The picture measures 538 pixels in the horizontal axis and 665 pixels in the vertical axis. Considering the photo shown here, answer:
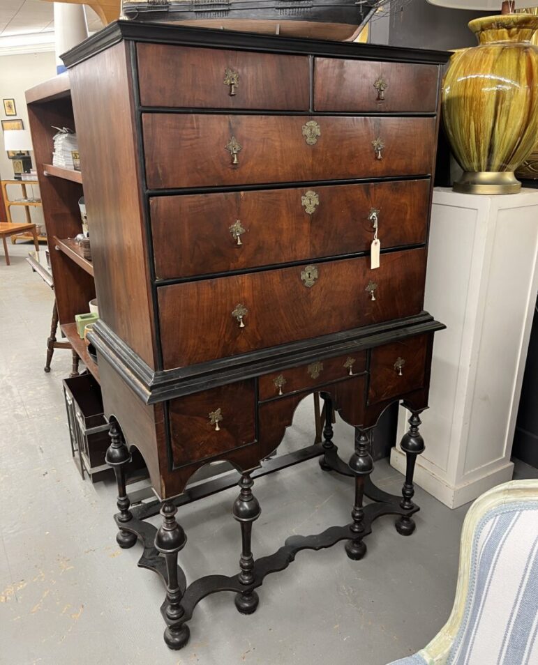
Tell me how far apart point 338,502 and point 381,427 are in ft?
1.34

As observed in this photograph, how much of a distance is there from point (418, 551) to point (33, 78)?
7869mm

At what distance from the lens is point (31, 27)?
6578mm

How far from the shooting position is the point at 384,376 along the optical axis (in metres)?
1.78

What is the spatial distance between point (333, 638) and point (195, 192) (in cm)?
132

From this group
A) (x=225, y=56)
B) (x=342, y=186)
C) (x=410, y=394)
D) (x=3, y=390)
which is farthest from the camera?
(x=3, y=390)

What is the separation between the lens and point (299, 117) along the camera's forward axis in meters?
1.38

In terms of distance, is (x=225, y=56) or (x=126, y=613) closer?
(x=225, y=56)

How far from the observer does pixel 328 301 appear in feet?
5.17

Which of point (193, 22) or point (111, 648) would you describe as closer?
point (193, 22)

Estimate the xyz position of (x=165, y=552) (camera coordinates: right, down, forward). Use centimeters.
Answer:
(-28, 59, 150)

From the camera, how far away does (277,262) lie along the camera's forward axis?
145cm

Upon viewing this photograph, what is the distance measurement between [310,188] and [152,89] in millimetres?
466

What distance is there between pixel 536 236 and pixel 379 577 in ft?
4.26

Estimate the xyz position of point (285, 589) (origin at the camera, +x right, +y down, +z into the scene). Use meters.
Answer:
(0.05, 0.84, 1.82)

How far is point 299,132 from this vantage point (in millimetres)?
1388

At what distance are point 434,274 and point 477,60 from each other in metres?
0.70

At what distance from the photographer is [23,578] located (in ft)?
6.12

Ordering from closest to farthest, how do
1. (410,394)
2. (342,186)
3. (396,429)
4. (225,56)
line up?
(225,56), (342,186), (410,394), (396,429)

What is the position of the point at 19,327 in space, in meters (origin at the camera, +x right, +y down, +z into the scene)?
(-1.92, -0.04, 4.31)

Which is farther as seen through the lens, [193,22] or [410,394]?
[410,394]

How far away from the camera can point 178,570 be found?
1.78 meters

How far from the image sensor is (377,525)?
2.10 meters
